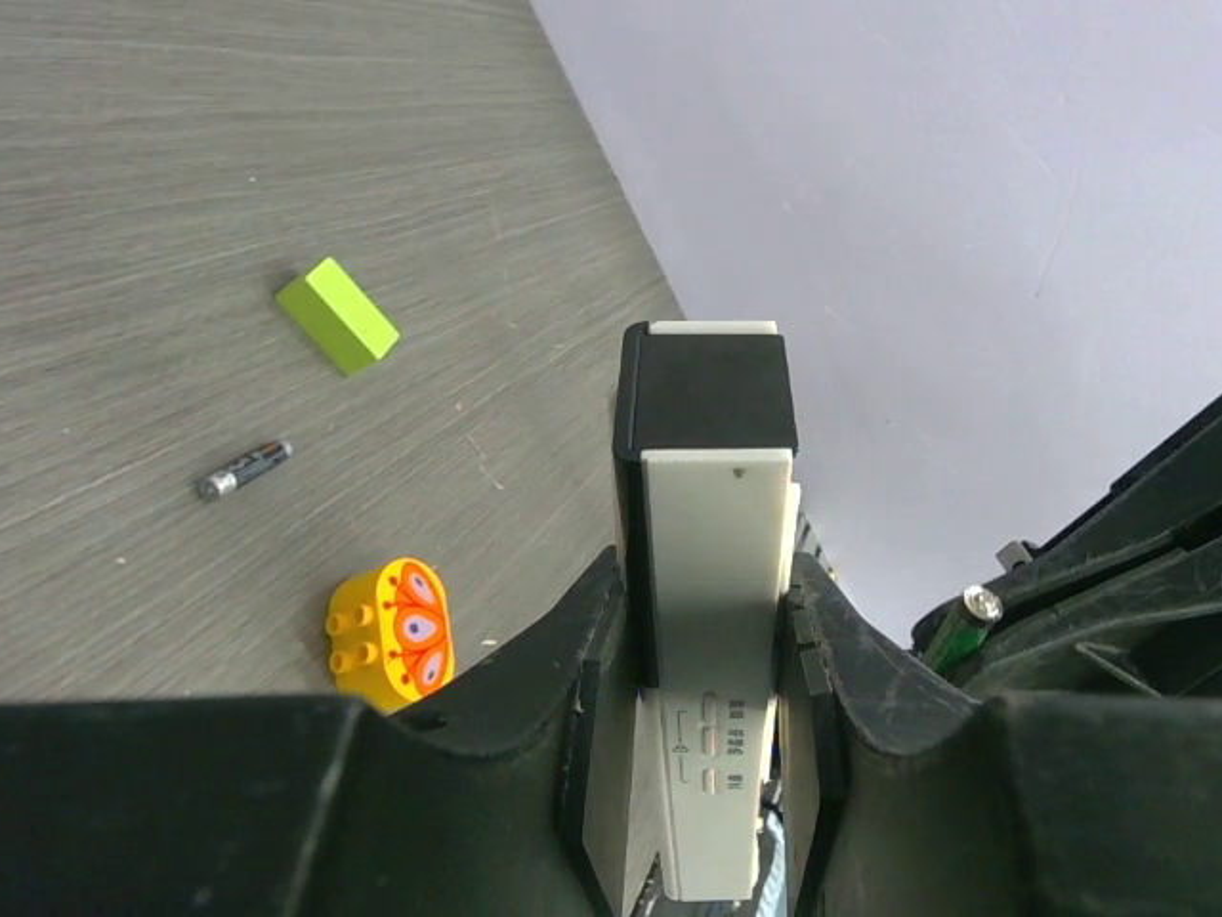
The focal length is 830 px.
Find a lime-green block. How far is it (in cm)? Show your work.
Pixel: (327, 304)
Edge pixels: (304, 278), (376, 359)
Size in pixels = √((376 − 304)² + (359 − 278)²) = 108 px
Actual size ≈ 4.8 cm
Depth = focal length × actual size / size in pixels = 830 × 4.8 / 108 = 36.9 cm
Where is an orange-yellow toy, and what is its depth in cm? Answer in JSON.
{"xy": [388, 631], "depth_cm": 34.6}
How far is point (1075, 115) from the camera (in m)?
0.69
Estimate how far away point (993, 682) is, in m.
0.20
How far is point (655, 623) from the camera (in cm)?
12.1
